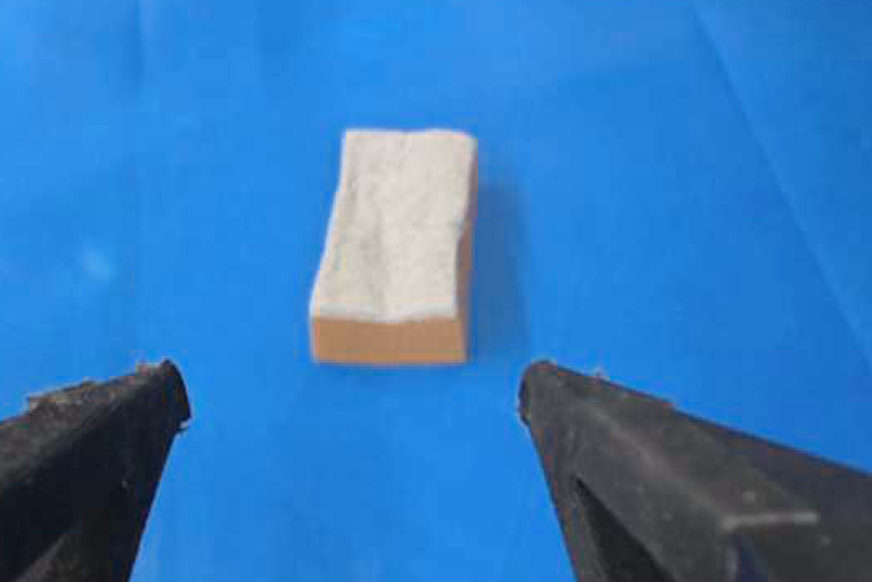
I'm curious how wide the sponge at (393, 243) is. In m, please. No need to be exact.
Approximately 0.06 m.
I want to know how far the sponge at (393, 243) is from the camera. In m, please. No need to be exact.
Approximately 0.41 m.
